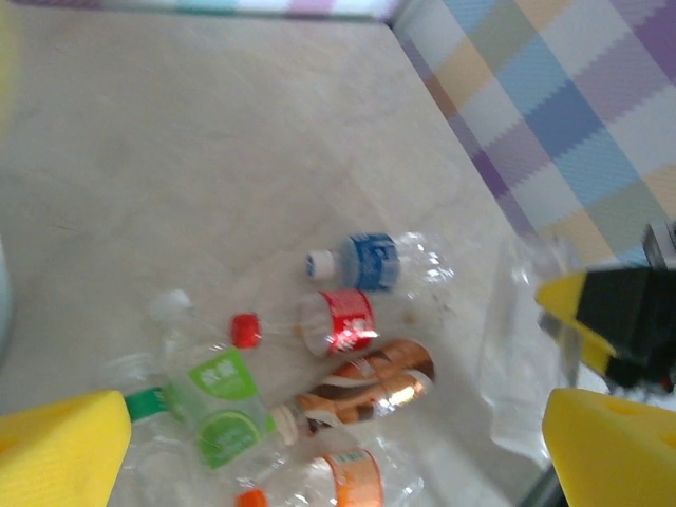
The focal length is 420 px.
**Question:** Assuming the axes x right, y down, z forward, what is the location of the bottle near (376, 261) in cm relative to the camera?
**Answer:** 4.6, 0.7, 42.8

